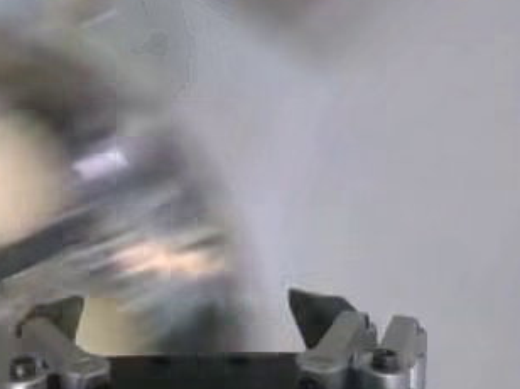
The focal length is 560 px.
Q1. How far does the camera sit from the spot at (x=239, y=154) (inches)? Digits only.
A1. 25.8

Q2. Let me know the depth of the spot at (x=411, y=339). [inches] Digits only.
A2. 7.0

Q3. Give me the direct distance from the spot at (x=291, y=374) to the spot at (x=411, y=339). [inches] Digits only.
A3. 1.6

Q4. Work out how far the spot at (x=129, y=251) is from the spot at (x=239, y=154). [inches] Digits only.
A4. 12.7

Q5. How far does the camera sit from the spot at (x=389, y=243) (inches)? Digits only.
A5. 23.4

Q6. Give me the direct distance from the spot at (x=80, y=44) to the spot at (x=308, y=216). [inches] Digits only.
A6. 12.7

